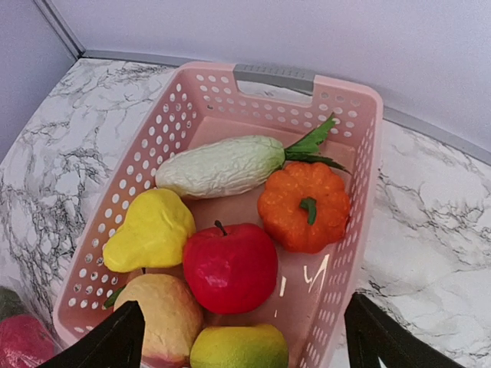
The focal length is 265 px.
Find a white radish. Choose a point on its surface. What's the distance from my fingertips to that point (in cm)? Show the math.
Where the fingertips would meet: pixel (245, 314), depth ~ 9.4 cm
White radish: pixel (222, 165), depth ~ 23.7 cm
Forward = object depth - fingertip depth = 23.7 - 9.4 = 14.3 cm
Right of the fingertips ~ -1.8 cm
Down from the fingertips ~ -6.6 cm
Straight-line distance = sqrt(forward**2 + right**2 + down**2) = sqrt(14.3**2 + (-1.8)**2 + (-6.6)**2) = 15.9 cm
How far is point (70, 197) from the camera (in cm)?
32.2
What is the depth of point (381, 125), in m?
0.191
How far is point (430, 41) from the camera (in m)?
0.196
